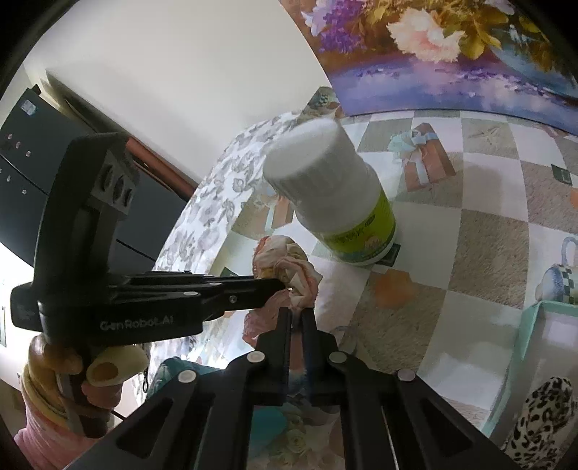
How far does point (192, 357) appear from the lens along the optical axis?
0.784 feet

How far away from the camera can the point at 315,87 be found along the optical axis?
0.336 meters

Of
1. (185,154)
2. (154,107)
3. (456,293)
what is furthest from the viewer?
(185,154)

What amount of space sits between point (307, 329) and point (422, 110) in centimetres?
28.0

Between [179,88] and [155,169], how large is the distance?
0.809 m

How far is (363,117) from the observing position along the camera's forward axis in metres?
0.255

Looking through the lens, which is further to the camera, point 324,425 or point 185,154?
point 185,154

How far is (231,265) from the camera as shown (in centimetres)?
26.1

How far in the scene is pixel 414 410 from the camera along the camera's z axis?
4.9 centimetres

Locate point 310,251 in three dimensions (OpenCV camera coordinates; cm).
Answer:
(1.7, -0.3, 20.8)

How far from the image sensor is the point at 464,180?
5.48 inches

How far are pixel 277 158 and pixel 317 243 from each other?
108mm

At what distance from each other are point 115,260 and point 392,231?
1378 millimetres

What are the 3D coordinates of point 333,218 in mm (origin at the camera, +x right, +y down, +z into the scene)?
(22, -20, 119)

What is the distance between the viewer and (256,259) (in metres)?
0.157

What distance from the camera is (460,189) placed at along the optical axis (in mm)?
140

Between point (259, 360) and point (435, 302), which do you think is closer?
point (259, 360)
